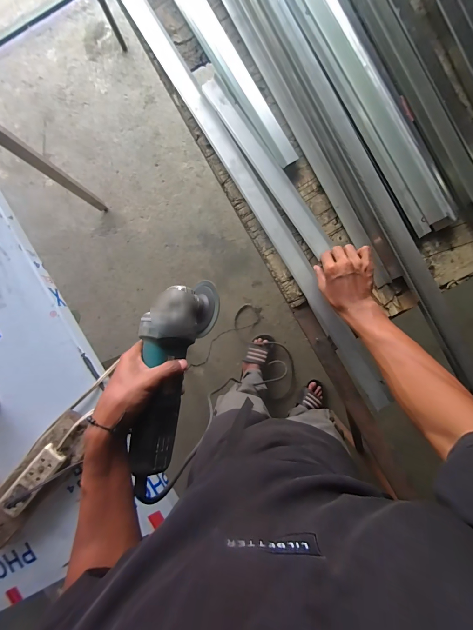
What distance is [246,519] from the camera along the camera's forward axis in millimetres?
293

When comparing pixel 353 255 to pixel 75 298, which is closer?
pixel 353 255

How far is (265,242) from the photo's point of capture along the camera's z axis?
1.894ft

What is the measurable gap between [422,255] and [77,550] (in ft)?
2.374

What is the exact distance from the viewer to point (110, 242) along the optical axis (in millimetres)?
1377

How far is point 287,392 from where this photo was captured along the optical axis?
52.46 inches

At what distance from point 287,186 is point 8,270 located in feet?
1.880

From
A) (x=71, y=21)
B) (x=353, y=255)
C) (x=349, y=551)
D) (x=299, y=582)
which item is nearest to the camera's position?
(x=299, y=582)

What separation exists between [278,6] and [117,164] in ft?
3.426

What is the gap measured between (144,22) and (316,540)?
0.872 metres

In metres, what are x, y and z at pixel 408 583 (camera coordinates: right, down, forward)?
(0.127, 0.198, 0.209)

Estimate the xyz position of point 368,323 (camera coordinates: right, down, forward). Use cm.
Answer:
(21.1, 1.3, 45.7)

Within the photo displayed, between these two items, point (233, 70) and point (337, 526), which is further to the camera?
point (233, 70)

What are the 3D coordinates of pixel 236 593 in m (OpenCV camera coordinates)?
(0.000, 0.206, 0.210)

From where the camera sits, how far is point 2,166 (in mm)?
1387

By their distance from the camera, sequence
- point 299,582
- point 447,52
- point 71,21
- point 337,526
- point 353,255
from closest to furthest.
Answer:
1. point 299,582
2. point 337,526
3. point 353,255
4. point 447,52
5. point 71,21

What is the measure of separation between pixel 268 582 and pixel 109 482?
0.726ft

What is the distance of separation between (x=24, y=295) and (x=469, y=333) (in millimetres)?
1777

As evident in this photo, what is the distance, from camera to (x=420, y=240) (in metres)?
0.564

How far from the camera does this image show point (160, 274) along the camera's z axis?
1376 mm

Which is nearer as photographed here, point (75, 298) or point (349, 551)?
point (349, 551)

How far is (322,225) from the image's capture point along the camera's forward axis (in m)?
0.583

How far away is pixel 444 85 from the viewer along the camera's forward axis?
0.527 metres
